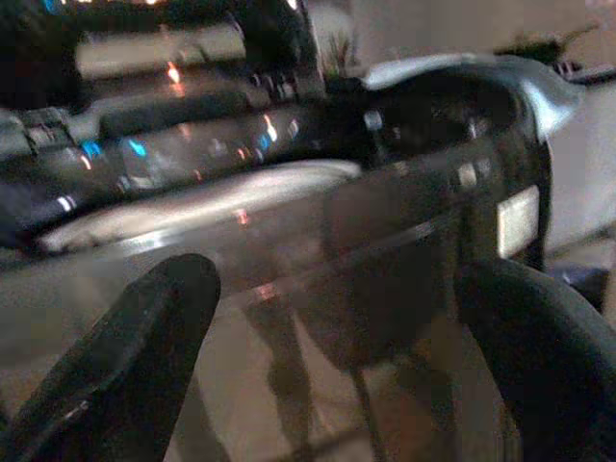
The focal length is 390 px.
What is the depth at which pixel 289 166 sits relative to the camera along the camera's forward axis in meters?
0.62

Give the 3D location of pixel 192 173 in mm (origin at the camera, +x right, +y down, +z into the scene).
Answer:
(-175, -84, 583)

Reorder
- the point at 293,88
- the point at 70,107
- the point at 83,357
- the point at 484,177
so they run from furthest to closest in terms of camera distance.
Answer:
the point at 293,88
the point at 70,107
the point at 484,177
the point at 83,357

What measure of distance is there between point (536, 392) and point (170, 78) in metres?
0.58

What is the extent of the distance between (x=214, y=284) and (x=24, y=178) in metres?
0.47

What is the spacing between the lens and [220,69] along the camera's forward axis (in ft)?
1.88

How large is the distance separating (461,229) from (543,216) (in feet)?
0.37

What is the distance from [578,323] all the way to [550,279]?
12mm

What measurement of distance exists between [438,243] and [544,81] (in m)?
0.19

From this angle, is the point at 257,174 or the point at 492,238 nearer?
the point at 492,238

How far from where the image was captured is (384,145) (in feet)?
1.72

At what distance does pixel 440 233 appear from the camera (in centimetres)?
27.8

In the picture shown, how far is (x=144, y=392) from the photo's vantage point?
0.212 feet

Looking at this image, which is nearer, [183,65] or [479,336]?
[479,336]

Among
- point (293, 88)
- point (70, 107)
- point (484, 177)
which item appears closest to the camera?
point (484, 177)

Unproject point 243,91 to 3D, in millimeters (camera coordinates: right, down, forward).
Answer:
(-102, -208, 589)

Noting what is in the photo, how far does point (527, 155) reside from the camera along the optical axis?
12.50 inches

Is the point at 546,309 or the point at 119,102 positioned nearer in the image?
the point at 546,309

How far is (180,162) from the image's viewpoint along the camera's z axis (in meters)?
0.57

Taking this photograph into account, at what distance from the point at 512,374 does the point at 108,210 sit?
1.834ft

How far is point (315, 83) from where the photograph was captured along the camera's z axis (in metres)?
0.62

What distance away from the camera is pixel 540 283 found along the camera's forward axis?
0.241ft

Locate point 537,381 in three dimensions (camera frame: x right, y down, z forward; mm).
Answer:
(42, 28, 72)
